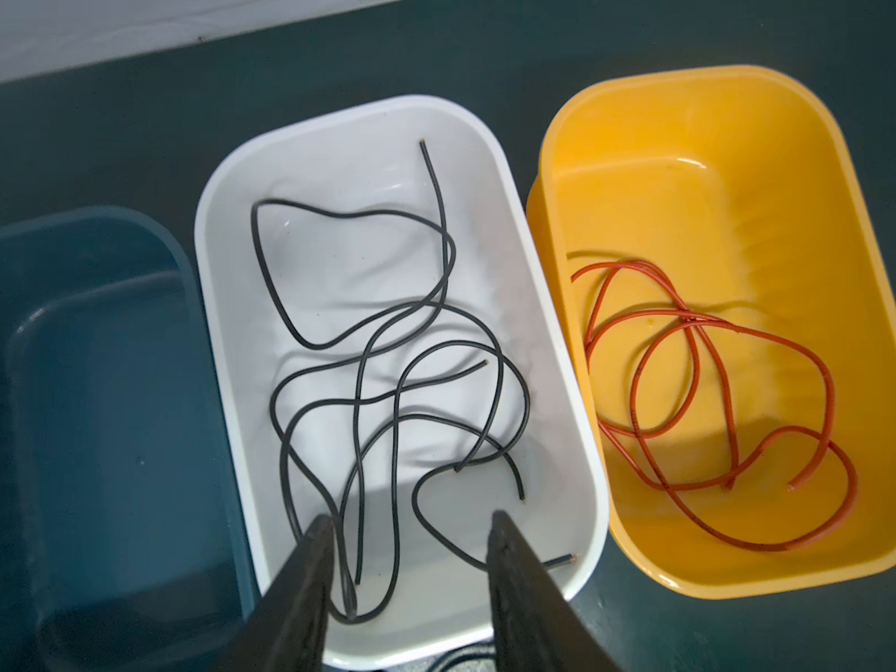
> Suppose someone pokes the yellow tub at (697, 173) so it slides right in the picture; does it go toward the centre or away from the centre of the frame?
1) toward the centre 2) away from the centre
2
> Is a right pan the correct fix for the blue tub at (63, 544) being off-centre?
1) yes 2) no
2
